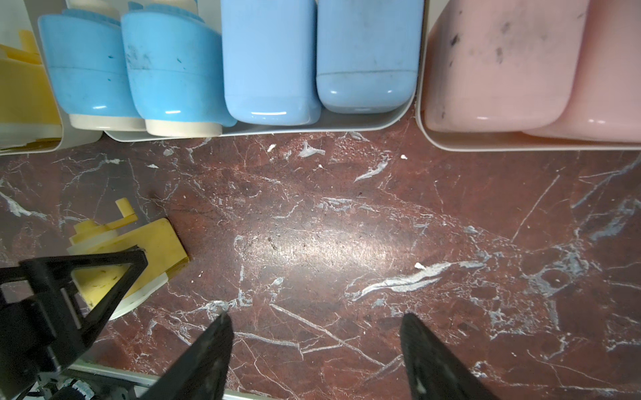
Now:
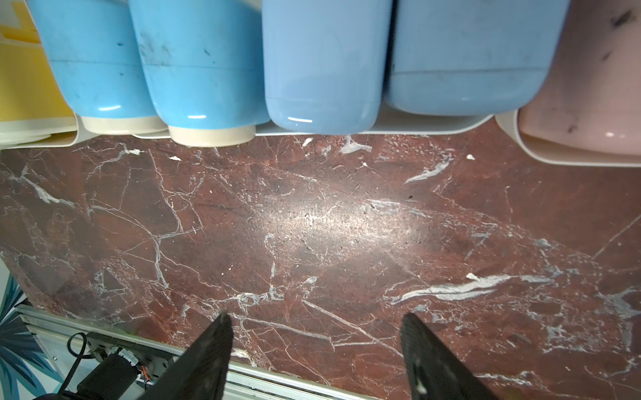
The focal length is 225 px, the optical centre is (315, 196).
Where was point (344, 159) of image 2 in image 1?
[302, 162]
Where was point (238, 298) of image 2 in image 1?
[207, 307]
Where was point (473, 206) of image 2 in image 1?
[412, 200]
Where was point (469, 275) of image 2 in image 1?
[416, 265]
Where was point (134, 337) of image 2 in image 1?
[92, 366]
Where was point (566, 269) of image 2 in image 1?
[493, 253]
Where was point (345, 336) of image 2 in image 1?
[312, 341]
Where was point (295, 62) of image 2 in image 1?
[245, 68]
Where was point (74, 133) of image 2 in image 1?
[58, 139]
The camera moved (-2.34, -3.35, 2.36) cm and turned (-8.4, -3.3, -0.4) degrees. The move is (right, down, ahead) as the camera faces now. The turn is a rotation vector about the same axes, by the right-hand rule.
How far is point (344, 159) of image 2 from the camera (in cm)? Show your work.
In image 1: (302, 162)
Lens distortion: small
Without the rotation = (302, 162) rotated by (8.4, 3.3, 0.4) degrees = (315, 127)
Shift in y = 127 - 159 = -32 px
Pixels from centre = 127 - 196 = -69 px
Depth = (focal length * move down - pixels from centre * move ahead) / shift = (225 * (-3.35) - (-69) * 2.36) / (-32) = (-753.75 - (-162.84)) / (-32) = -590.91 / (-32) = 18.5 cm
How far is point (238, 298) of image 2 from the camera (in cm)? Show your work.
In image 1: (207, 307)
Lens distortion: small, but non-square pixels can throw off triangulation
Depth ≈ 28.7 cm
